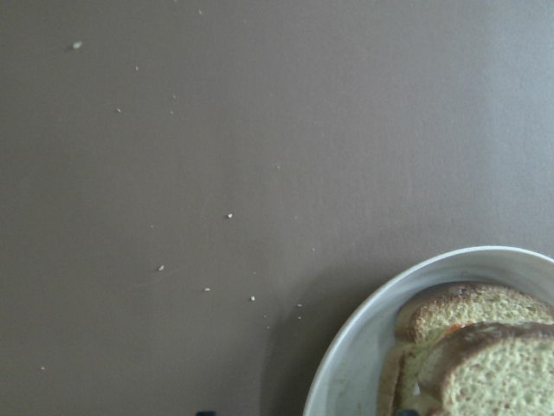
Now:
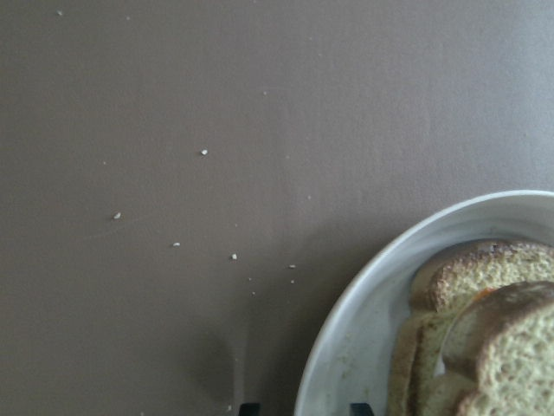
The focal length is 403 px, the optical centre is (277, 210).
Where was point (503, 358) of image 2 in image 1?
[461, 384]
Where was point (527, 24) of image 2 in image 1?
[493, 102]
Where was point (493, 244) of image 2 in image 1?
[462, 288]
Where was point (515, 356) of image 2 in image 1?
[471, 382]
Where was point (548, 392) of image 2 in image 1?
[497, 409]
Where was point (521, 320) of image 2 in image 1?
[475, 355]
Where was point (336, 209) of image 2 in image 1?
[335, 258]
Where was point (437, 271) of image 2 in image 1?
[416, 311]
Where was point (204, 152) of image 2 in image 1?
[230, 215]
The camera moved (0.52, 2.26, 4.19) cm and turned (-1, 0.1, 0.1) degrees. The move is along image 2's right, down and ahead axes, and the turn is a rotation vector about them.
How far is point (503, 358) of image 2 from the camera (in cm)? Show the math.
In image 1: (461, 384)
Lens distortion: small
Corrected for the turn = (461, 384) rotated by (1, -0.1, -0.1) degrees = (459, 375)
Parallax in x = 459 − 503 = -44 px
Pixels from centre = 459 − 277 = 182 px
Depth = (focal length × move right − pixels from centre × move ahead) ÷ parallax = (403 × 0.52 − 182 × 4.19) ÷ (-44) = (209.56 − 762.58) ÷ (-44) = -553.02 ÷ (-44) = 12.6 cm
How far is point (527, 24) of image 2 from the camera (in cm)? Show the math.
In image 1: (493, 102)
Lens distortion: small
Corrected for the turn = (493, 102) rotated by (1, -0.1, -0.1) degrees = (493, 94)
Parallax in y = 94 − 24 = 70 px
Pixels from centre = 94 − 210 = -116 px
Depth = (focal length × move down − pixels from centre × move ahead) ÷ parallax = (403 × 2.26 − (-116) × 4.19) ÷ 70 = (910.78 − (-486.04)) ÷ 70 = 1396.82 ÷ 70 = 20.0 cm
